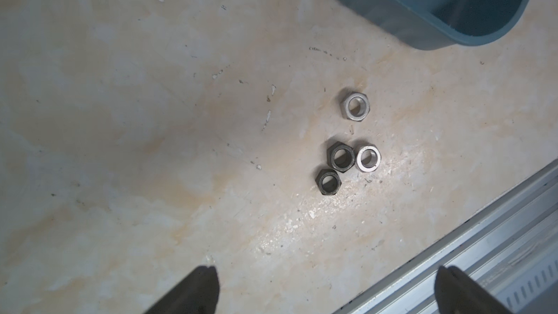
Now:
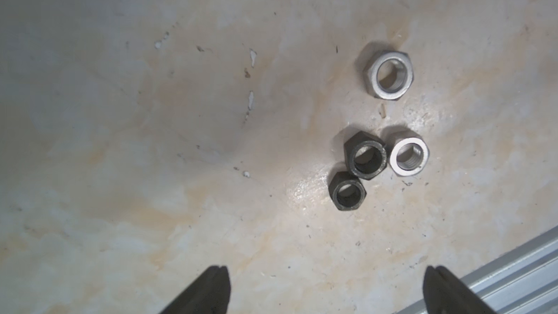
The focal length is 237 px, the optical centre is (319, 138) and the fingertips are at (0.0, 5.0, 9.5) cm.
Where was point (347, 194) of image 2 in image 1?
[327, 185]
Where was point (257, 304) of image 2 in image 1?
[252, 281]
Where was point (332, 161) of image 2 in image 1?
[318, 161]
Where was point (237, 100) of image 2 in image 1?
[259, 115]
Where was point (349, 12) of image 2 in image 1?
[333, 70]
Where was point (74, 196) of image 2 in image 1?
[126, 177]
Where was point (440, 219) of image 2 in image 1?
[391, 209]
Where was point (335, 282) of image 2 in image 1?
[316, 261]
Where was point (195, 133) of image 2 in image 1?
[228, 134]
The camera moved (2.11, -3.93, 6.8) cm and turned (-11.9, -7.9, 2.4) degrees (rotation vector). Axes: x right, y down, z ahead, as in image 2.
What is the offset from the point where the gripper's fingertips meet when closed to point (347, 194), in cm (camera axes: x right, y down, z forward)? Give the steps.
Match in image 1: (327, 185)
Lens distortion: small
Without the rotation = (327, 185) rotated by (11.9, 7.9, -2.4) degrees = (361, 134)
Parallax in y = 134 − 194 = -60 px
Pixels from centre = 134 − 138 = -4 px
Depth = (focal length × move down − pixels from centre × move ahead) / parallax = (237 × (-3.93) − (-4) × 6.8) / (-60) = (-931.41 − (-27.2)) / (-60) = -904.21 / (-60) = 15.1 cm
Right of the camera ≈ 1.8 cm
Down from the camera ≈ 3.3 cm
From the fingertips = (right, down, depth) − fingertips = (1.8, 3.3, 15.1) − (0.0, 5.0, 9.5) = (1.8, -1.7, 5.6) cm
Between the fingers? no
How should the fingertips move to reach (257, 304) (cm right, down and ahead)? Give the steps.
Match in image 1: (252, 281)
Lens distortion: small
Without the rotation = (252, 281) rotated by (11.9, 7.9, -2.4) degrees = (295, 220)
Parallax in y = 220 − 304 = -84 px
Pixels from centre = 220 − 138 = 82 px
Depth = (focal length × move down − pixels from centre × move ahead) / parallax = (237 × (-3.93) − 82 × 6.8) / (-84) = (-931.41 − 557.6) / (-84) = -1489.01 / (-84) = 17.7 cm
Right of the camera ≈ -4.7 cm
Down from the camera ≈ 11.6 cm
From the fingertips = (right, down, depth) − fingertips = (-4.7, 11.6, 17.7) − (0.0, 5.0, 9.5) = (-4.7, 6.6, 8.2) cm
Between the fingers? no
